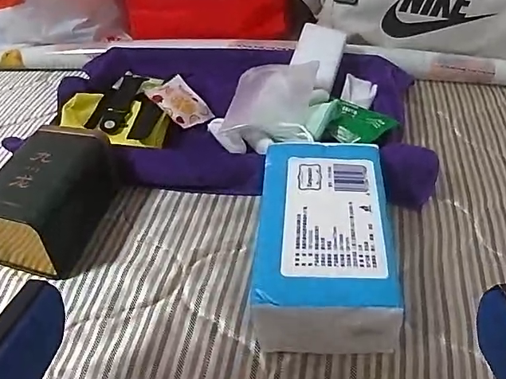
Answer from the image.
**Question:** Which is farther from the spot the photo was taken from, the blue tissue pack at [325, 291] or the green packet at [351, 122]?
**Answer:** The green packet

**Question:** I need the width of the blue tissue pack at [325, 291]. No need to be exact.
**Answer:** Approx. 9 cm

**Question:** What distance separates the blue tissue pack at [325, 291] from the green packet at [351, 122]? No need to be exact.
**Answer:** Approx. 21 cm

